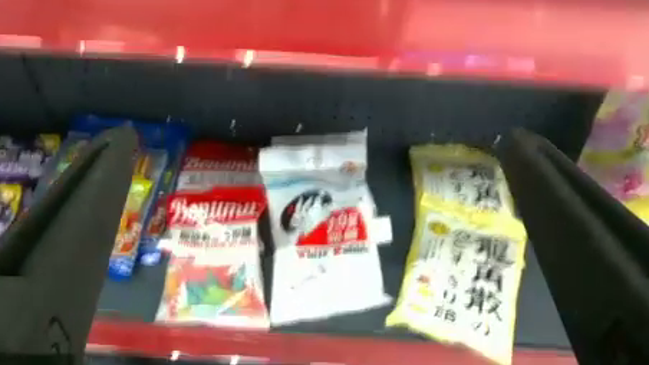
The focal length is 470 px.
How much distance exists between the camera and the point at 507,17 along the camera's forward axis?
0.715 ft

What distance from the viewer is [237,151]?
26.42 inches

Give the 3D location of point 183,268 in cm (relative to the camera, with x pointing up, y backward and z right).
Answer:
(-9.9, -54.0, -16.4)

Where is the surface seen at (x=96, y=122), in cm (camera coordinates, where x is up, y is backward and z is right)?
(8.4, -64.3, -32.5)

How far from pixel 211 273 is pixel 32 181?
0.939 feet

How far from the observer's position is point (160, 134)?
2.128ft

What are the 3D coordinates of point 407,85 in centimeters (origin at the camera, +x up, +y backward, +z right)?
(12.9, -63.7, 10.7)

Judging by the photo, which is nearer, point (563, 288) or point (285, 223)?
point (563, 288)

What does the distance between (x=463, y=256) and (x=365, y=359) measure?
0.168m

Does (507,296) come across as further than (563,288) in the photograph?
Yes

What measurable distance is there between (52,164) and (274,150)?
0.975 feet

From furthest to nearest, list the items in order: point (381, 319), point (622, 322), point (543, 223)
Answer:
1. point (381, 319)
2. point (543, 223)
3. point (622, 322)

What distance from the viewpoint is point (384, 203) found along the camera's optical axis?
2.139 ft

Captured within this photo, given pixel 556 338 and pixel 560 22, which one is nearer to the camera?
pixel 560 22

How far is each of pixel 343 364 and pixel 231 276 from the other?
0.525 feet

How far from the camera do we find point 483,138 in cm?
70.9

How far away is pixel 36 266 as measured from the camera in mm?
76

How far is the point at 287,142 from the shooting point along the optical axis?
25.95 inches

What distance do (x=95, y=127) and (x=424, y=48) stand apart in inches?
22.04

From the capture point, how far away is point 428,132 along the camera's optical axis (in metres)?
0.701

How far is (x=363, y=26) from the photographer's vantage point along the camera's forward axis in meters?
0.217

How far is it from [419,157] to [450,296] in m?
0.215

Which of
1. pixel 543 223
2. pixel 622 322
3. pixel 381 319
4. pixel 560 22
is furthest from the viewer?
pixel 381 319
